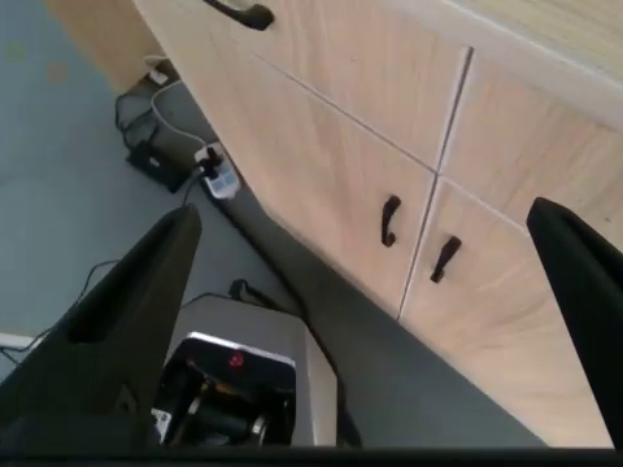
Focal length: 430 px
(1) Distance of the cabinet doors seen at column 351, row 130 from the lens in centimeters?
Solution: Roughly 37.9 cm.
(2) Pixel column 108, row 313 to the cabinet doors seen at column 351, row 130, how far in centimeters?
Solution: Roughly 32.1 cm.
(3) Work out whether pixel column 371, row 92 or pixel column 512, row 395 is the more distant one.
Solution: Pixel column 512, row 395.
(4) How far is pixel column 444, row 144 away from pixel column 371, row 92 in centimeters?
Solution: Roughly 6.3 cm.
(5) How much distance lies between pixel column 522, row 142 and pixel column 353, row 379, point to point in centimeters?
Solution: Roughly 90.7 cm.
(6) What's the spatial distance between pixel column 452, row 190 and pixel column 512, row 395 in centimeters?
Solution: Roughly 63.3 cm.
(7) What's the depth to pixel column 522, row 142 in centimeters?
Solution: Roughly 22.9 cm.
